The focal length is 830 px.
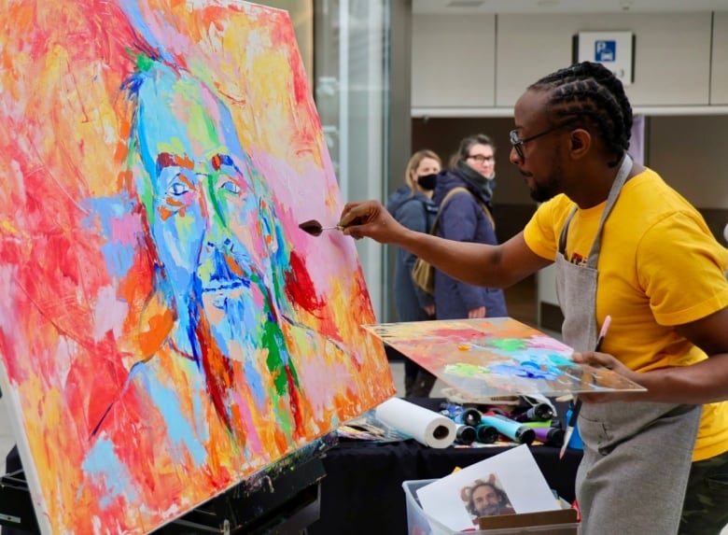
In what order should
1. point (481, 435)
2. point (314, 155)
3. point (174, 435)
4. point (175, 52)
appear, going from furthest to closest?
point (481, 435) > point (314, 155) > point (175, 52) > point (174, 435)

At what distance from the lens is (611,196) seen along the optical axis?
152 cm

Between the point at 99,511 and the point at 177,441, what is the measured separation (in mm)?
184

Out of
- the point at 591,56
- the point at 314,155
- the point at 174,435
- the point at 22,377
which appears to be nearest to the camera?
the point at 22,377

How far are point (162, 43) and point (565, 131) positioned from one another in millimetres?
739

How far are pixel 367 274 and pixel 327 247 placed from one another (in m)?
4.43

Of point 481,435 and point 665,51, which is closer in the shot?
point 481,435

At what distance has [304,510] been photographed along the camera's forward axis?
5.40ft

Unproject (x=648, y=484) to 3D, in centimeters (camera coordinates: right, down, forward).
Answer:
(52, 39, 151)

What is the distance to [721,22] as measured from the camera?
809 cm

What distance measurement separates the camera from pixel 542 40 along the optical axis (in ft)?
26.3

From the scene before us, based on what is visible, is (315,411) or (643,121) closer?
(315,411)

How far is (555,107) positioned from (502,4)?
21.2 ft

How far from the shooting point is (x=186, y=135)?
1449 mm

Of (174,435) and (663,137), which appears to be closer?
(174,435)

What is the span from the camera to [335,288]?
1.76 metres

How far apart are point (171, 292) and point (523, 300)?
10.8 metres

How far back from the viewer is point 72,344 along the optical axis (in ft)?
3.60

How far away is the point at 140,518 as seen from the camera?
1.13m

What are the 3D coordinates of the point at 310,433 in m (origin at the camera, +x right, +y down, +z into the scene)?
(-0.10, 0.31, 1.53)

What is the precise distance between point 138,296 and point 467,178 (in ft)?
10.1

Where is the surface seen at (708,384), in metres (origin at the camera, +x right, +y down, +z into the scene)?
(0.57, 0.19, 1.38)

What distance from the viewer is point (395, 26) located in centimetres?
629
